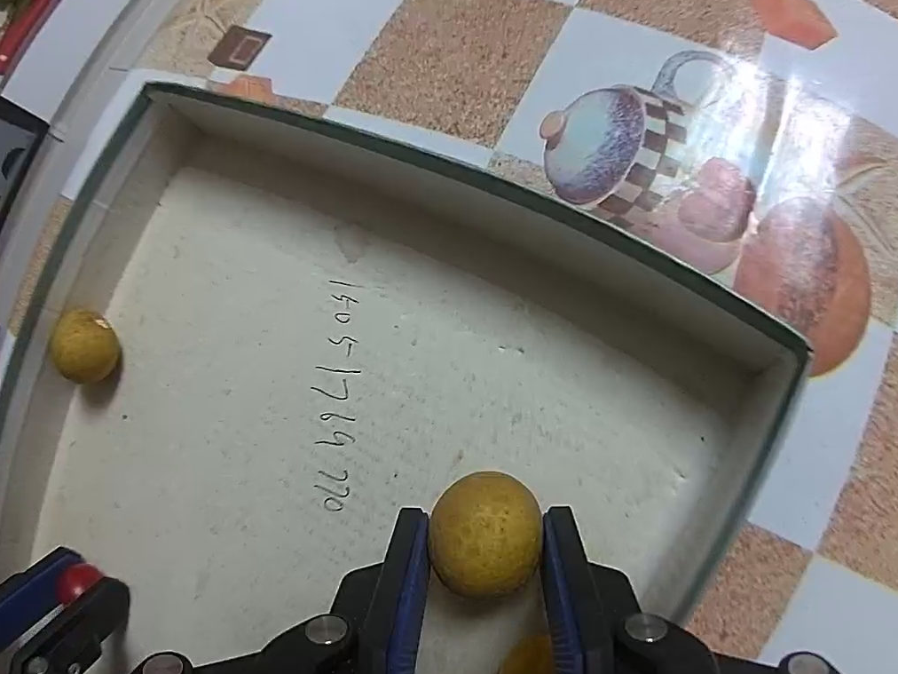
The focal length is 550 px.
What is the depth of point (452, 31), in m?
0.16
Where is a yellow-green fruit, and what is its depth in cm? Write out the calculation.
Position in the image: (487, 526)
Edge pixels: (485, 471), (485, 597)
Apparent span = 597 - 471 = 126 px
True span ≈ 2.7 cm
Distance from the camera = focal length * true span / apparent span = 550 * 2.7 / 126 = 11.8 cm
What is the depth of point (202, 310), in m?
0.16
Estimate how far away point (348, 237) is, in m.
0.15
